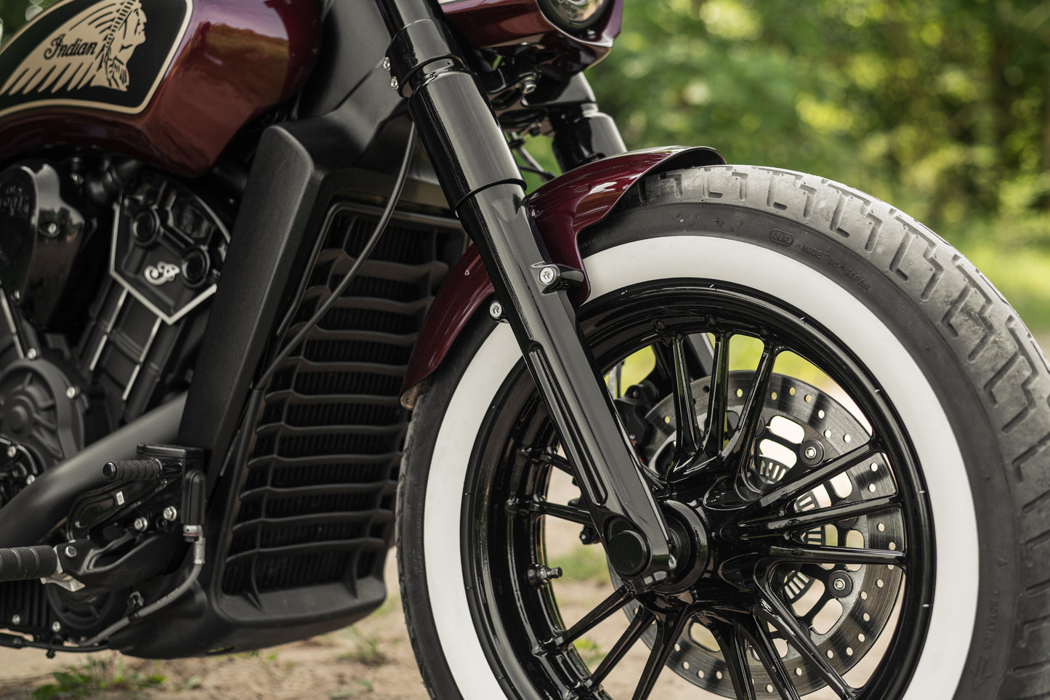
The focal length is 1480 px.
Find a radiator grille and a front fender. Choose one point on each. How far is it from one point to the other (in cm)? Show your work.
Radiator grille: at (336, 412), depth ≈ 156.0 cm
Front fender: at (556, 232), depth ≈ 129.2 cm
Gap in the image plane ≈ 28.2 cm
Depth gap = 156.0 - 129.2 = 26.8 cm
Distance = √(gap in the image plane² + depth gap²) = √(28.2² + 26.8²) = 38.9 cm
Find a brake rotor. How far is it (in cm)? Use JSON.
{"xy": [804, 586], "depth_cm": 130.8}
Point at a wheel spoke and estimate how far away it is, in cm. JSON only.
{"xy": [813, 517], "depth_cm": 122.7}
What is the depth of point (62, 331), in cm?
162.7
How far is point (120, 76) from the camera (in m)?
1.488
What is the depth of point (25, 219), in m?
1.591
